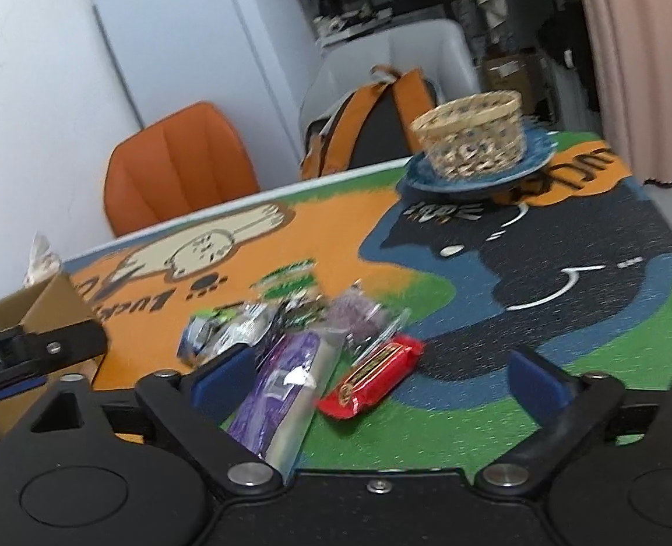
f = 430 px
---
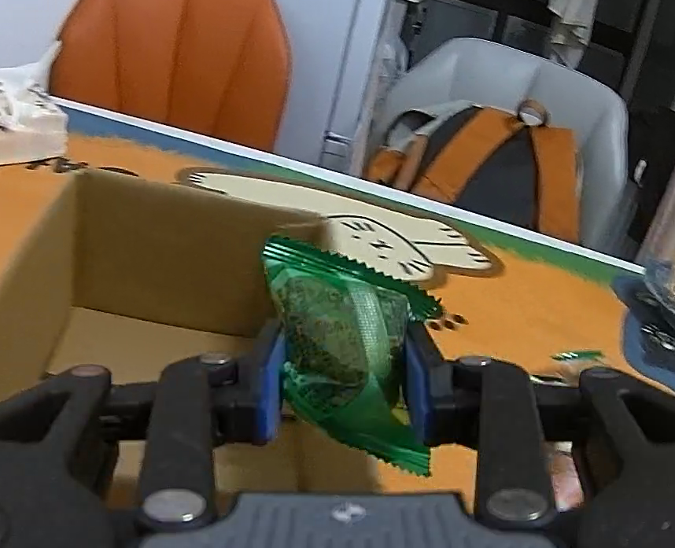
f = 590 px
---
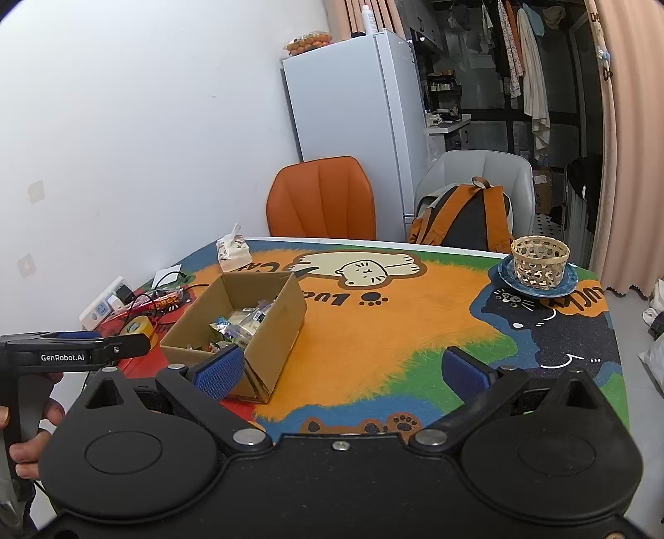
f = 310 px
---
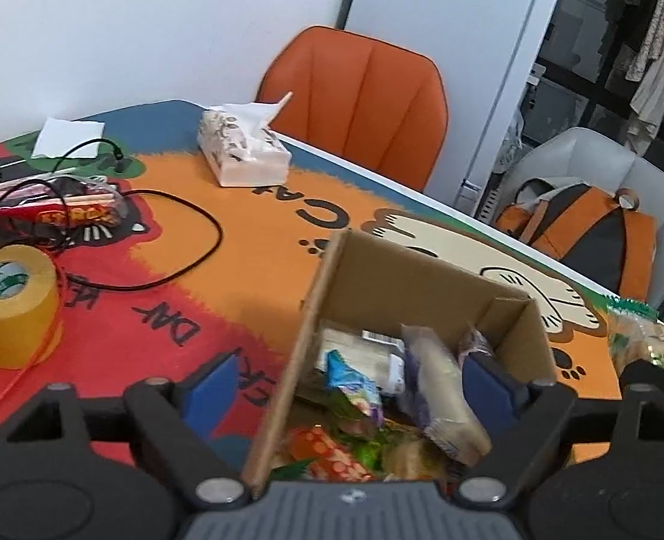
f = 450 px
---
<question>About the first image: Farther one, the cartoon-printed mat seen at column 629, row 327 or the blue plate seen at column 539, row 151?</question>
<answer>blue plate</answer>
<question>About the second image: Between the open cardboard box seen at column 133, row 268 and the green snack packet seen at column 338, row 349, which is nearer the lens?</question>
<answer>green snack packet</answer>
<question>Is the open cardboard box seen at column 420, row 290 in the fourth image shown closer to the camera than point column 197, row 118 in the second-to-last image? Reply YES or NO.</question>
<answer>YES</answer>
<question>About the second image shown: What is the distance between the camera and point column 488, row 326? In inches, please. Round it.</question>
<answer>18</answer>
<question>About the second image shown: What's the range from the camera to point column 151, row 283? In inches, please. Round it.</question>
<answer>14</answer>
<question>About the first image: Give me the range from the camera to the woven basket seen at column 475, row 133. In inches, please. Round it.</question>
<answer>14</answer>
